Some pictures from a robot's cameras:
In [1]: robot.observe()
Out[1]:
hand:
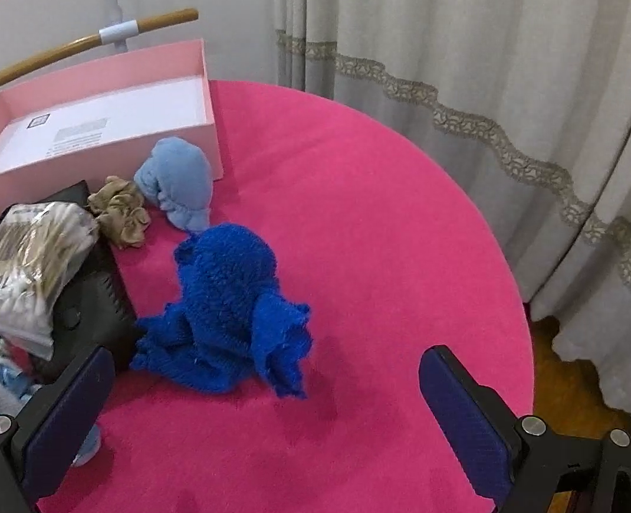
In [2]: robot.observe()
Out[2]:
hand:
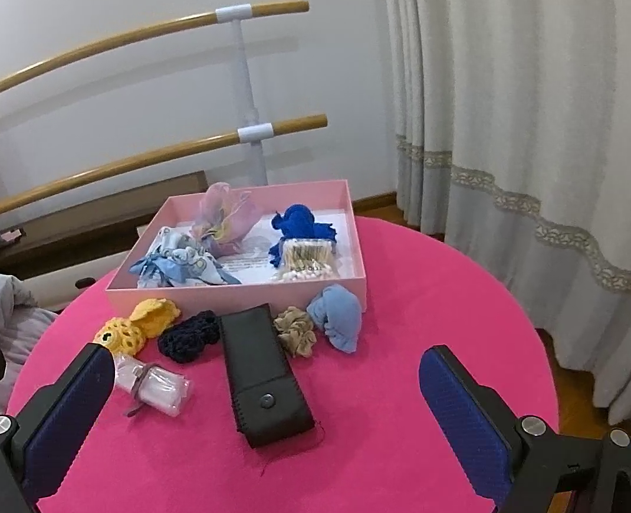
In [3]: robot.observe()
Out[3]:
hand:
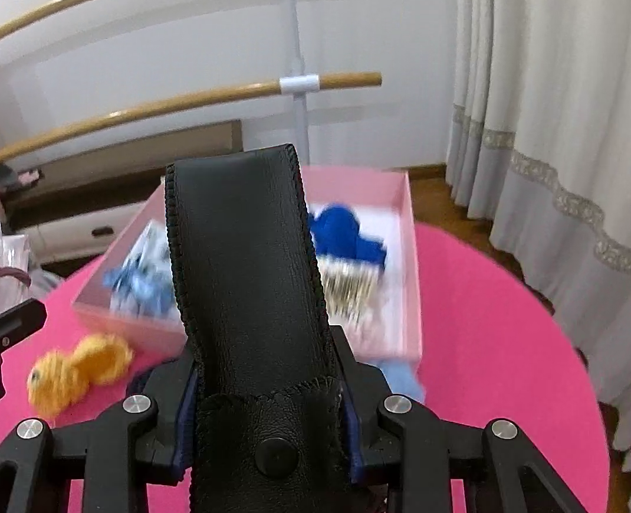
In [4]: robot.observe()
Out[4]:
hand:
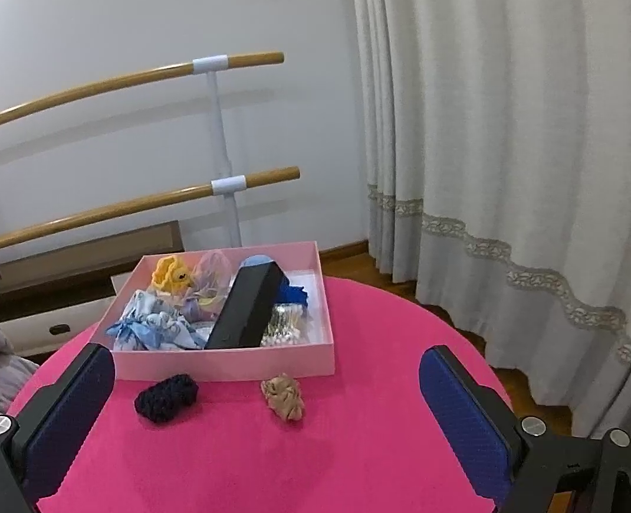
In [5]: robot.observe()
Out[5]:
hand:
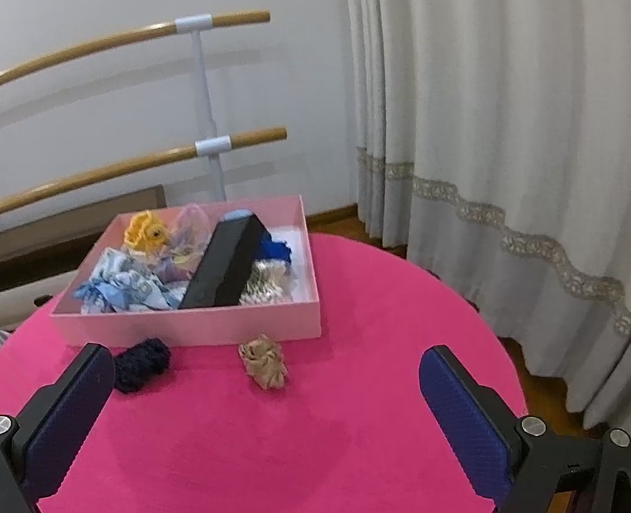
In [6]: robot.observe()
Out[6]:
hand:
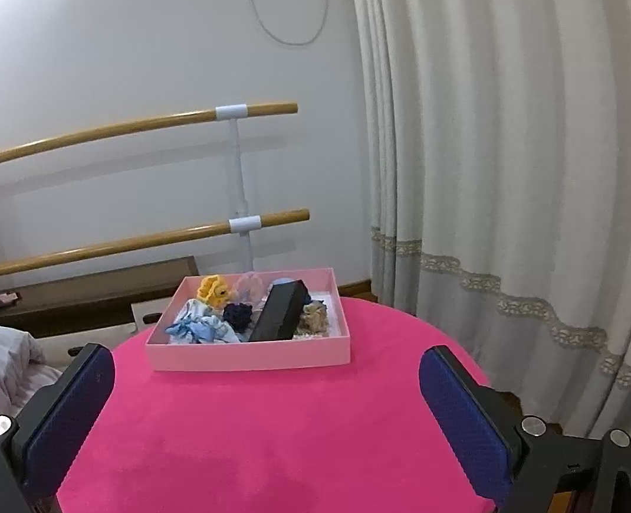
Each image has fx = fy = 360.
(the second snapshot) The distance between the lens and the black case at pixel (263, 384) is 28 centimeters.
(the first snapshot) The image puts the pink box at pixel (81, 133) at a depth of 30 centimeters.
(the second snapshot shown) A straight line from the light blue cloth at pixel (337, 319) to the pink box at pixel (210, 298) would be 14 centimeters long.
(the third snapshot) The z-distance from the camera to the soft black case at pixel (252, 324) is 9 centimeters.
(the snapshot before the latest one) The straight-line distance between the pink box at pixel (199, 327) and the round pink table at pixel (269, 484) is 17 centimeters.
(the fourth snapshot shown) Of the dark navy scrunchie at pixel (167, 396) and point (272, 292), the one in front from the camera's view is the dark navy scrunchie at pixel (167, 396).
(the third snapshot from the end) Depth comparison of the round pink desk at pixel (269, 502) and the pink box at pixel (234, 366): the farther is the pink box.
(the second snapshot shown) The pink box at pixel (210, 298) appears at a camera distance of 37 centimeters.
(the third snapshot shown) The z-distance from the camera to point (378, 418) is 8 centimeters.
